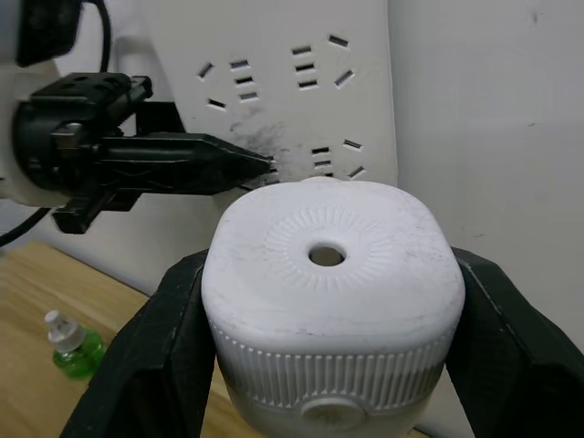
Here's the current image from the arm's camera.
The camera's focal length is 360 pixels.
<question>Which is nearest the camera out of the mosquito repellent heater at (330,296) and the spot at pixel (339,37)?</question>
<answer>The mosquito repellent heater at (330,296) is closer.</answer>
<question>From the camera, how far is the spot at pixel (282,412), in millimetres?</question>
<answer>It's about 70 millimetres away.</answer>
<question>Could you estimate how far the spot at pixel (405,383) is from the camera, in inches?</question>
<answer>Depth: 2.6 inches.</answer>
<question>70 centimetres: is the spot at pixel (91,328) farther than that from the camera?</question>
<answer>No</answer>
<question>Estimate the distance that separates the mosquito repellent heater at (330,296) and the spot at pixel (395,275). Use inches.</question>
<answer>My estimate is 0.6 inches.</answer>
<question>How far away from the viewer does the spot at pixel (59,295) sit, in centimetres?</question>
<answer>Somewhere near 42.4 centimetres.</answer>
